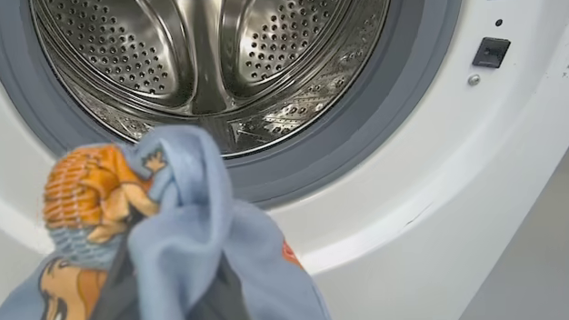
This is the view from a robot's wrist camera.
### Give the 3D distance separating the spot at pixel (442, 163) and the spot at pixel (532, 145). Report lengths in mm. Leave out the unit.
68

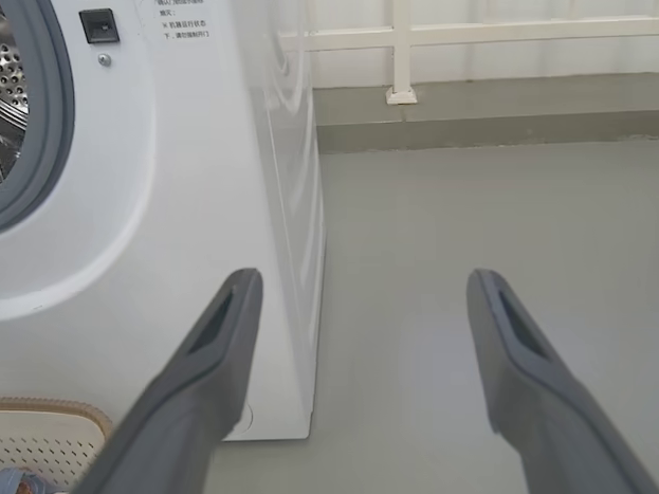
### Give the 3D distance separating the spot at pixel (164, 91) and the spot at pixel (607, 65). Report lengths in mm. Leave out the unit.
1226

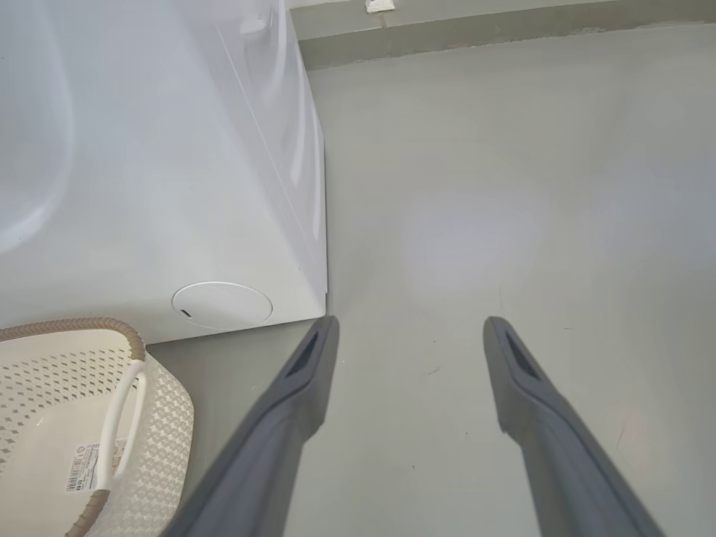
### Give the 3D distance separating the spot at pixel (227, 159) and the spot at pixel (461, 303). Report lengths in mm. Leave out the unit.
336

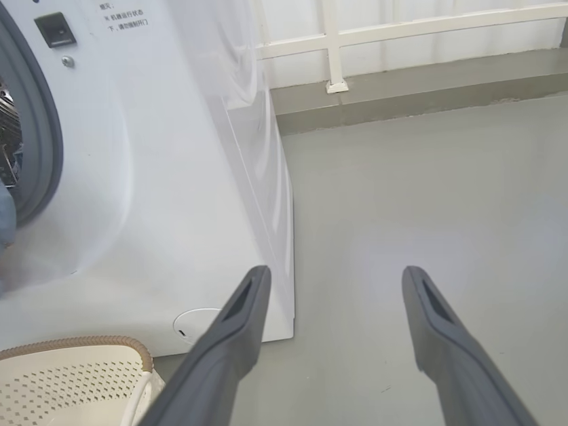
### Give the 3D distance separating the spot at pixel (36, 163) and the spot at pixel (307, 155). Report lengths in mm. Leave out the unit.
700

